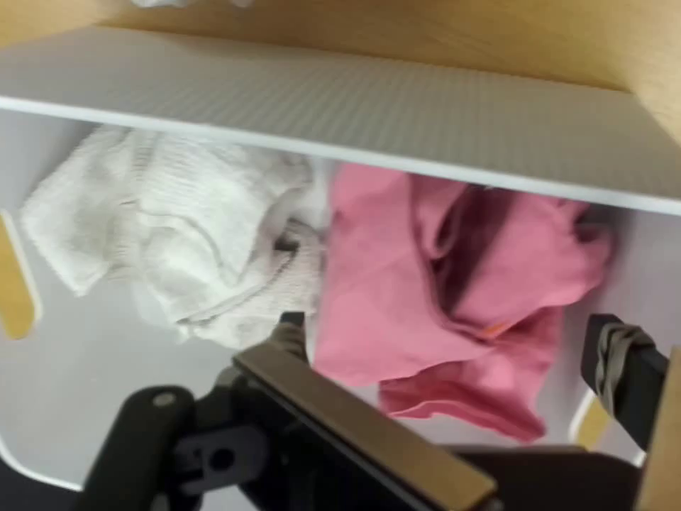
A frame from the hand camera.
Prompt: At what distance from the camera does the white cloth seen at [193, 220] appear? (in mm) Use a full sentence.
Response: From where the picture was taken, the white cloth seen at [193, 220] is about 336 millimeters away.

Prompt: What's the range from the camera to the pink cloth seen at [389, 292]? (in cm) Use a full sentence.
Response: Measured from the camera, the pink cloth seen at [389, 292] is 27 centimeters away.

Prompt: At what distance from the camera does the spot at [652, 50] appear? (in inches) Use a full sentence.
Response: Measured from the camera, the spot at [652, 50] is 11 inches away.

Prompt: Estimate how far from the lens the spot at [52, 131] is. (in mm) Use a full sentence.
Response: The camera is separated from the spot at [52, 131] by 346 millimeters.

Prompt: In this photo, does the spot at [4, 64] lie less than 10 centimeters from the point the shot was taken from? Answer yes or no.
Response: no

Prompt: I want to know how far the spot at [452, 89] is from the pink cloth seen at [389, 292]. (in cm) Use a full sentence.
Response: The 3D distance between the spot at [452, 89] and the pink cloth seen at [389, 292] comes to 11 centimeters.

